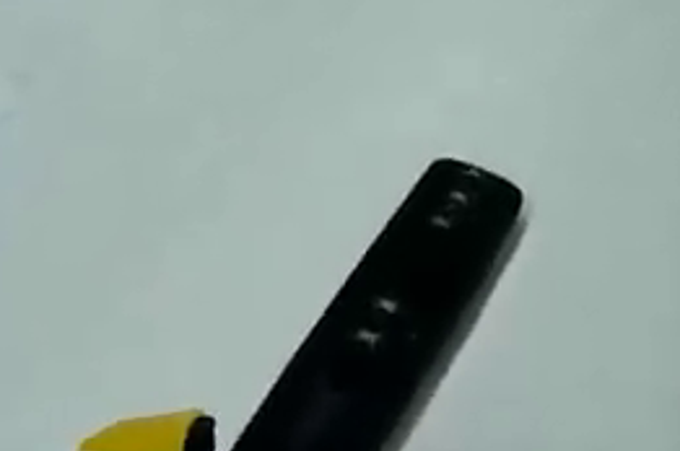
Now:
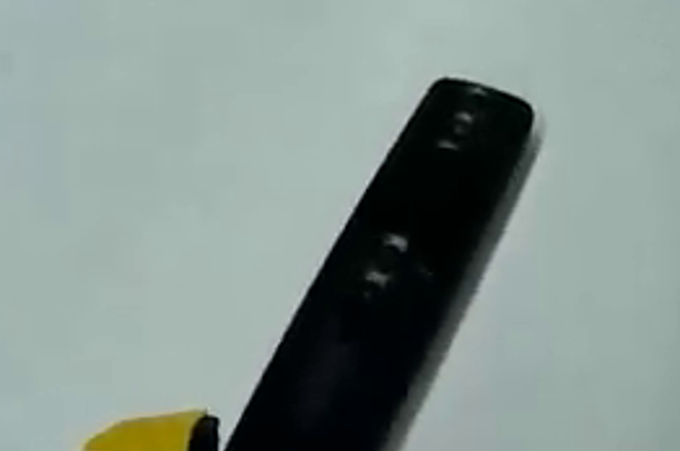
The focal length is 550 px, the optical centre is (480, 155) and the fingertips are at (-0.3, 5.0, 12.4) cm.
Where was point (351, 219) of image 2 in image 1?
[347, 282]
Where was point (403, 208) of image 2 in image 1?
[394, 276]
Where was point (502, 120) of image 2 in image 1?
[492, 201]
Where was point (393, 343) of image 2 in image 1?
[378, 396]
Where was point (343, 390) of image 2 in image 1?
[332, 431]
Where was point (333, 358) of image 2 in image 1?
[323, 405]
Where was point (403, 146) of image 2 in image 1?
[399, 220]
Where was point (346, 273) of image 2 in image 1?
[338, 333]
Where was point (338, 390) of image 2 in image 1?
[327, 431]
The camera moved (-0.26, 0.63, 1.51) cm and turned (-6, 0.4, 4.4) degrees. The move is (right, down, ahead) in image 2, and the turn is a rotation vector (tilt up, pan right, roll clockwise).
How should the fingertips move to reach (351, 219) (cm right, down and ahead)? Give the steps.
In image 1: (347, 282)
Lens distortion: too large to triangulate
Depth by eye ≈ 15.9 cm
Right of the camera = (x − centre x) × depth / focal length = (351 − 480) × 15.9 / 550 = -3.7 cm
Down from the camera = (y − centre y) × depth / focal length = (219 − 155) × 15.9 / 550 = 1.9 cm
Offset = (right, down, depth) − fingertips = (-3.7, 1.9, 15.9) − (-0.3, 5.0, 12.4) = (-3.4, -3.1, 3.5) cm
Between the fingers? no
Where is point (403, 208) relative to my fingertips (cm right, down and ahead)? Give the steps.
In image 1: (394, 276)
Lens distortion: too large to triangulate
Depth by eye ≈ 15.8 cm
Right of the camera = (x − centre x) × depth / focal length = (403 − 480) × 15.8 / 550 = -2.2 cm
Down from the camera = (y − centre y) × depth / focal length = (208 − 155) × 15.8 / 550 = 1.5 cm
Offset = (right, down, depth) − fingertips = (-2.2, 1.5, 15.8) − (-0.3, 5.0, 12.4) = (-1.9, -3.5, 3.4) cm
Between the fingers? no
